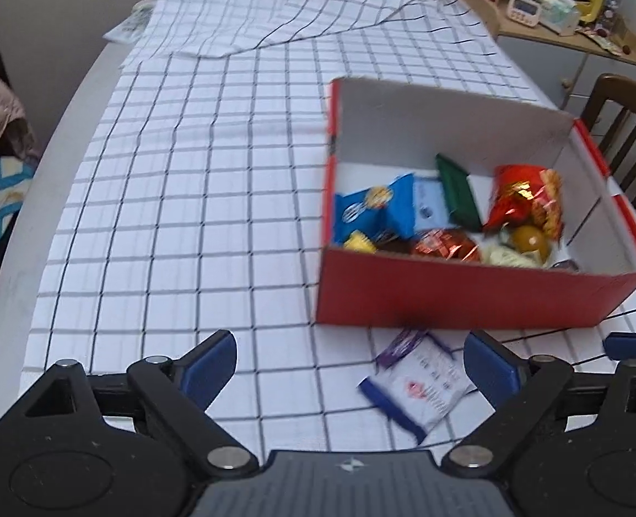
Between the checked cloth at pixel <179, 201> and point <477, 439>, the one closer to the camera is point <477, 439>.
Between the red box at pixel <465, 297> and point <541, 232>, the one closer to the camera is the red box at pixel <465, 297>.
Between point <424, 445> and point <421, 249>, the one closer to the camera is point <424, 445>.
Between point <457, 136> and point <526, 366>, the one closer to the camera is point <526, 366>.
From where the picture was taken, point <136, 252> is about 37.2 cm away.
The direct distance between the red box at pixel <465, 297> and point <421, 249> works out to 6.0 cm.
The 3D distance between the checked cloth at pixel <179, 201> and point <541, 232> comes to 37.2 cm.
